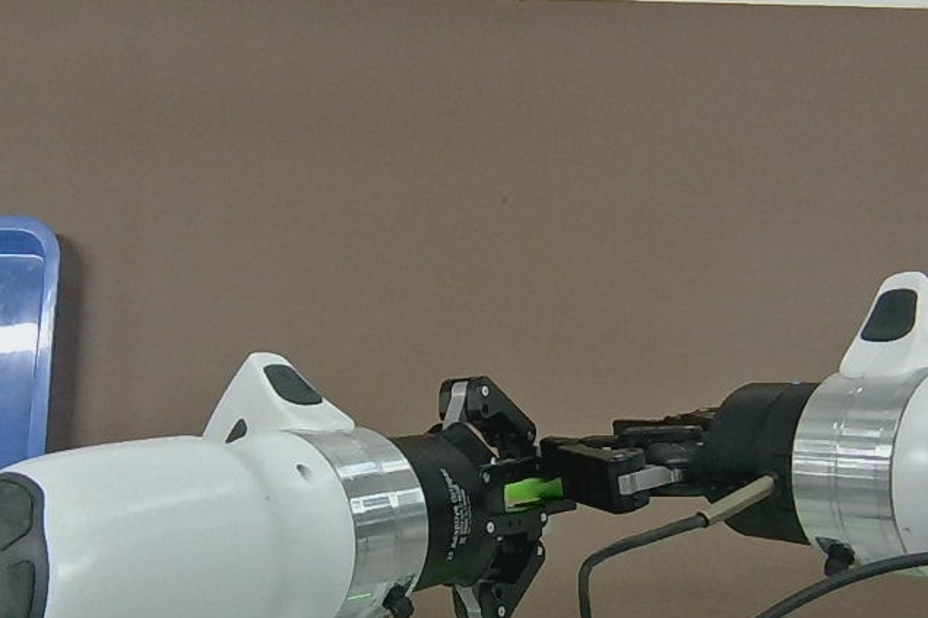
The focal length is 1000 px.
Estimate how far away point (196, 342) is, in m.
0.89
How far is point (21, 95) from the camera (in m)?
0.92
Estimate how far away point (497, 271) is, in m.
0.90
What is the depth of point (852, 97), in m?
0.93
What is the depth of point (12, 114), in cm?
90.9
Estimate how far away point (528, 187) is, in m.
0.91
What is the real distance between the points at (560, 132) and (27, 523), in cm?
70.1
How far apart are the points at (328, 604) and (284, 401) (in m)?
0.10
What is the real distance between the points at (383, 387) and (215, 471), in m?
0.52
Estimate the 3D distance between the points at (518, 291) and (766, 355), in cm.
22.8
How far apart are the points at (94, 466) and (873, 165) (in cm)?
79.3
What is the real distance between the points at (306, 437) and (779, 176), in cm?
64.4
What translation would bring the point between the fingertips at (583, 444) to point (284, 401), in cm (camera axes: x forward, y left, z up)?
-15.1, 14.5, 2.8
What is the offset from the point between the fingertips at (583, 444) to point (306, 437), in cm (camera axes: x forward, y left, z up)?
-17.9, 13.0, 1.4
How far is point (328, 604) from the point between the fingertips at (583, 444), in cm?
23.8
